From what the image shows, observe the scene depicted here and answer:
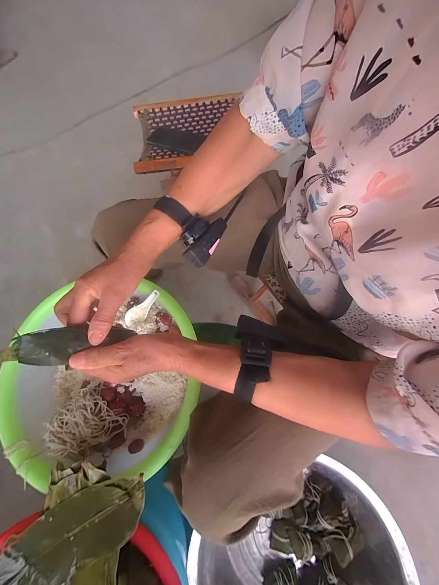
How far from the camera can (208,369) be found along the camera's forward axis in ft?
0.884

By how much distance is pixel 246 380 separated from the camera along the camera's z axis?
0.265m

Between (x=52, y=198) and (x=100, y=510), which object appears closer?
(x=100, y=510)

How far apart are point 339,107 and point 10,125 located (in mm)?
1775

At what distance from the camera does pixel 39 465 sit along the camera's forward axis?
1.348ft

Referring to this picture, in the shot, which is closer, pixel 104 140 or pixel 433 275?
pixel 433 275

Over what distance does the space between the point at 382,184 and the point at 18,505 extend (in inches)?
44.89

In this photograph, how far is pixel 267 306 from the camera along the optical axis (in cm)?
82.9

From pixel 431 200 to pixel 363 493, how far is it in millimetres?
703

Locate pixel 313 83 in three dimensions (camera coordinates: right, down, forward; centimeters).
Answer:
(8.8, -19.7, 20.7)

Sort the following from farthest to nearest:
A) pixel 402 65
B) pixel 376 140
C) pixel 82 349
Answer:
pixel 82 349 > pixel 376 140 > pixel 402 65

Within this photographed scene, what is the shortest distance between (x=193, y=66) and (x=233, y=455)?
1797 millimetres

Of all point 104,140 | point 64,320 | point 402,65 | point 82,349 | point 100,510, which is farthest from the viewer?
point 104,140

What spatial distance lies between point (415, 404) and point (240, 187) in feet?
0.977

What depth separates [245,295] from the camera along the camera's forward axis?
806 millimetres

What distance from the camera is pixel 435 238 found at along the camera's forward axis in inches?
6.40

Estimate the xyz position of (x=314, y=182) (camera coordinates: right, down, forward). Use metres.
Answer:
(0.103, -0.120, 0.244)

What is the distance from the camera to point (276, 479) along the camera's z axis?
10.52 inches

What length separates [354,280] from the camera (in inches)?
9.73

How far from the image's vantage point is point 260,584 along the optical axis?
0.639m

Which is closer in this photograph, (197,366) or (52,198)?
(197,366)

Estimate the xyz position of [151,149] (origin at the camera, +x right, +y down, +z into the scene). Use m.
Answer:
(-0.192, -0.402, 0.623)

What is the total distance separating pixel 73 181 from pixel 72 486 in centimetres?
118.4
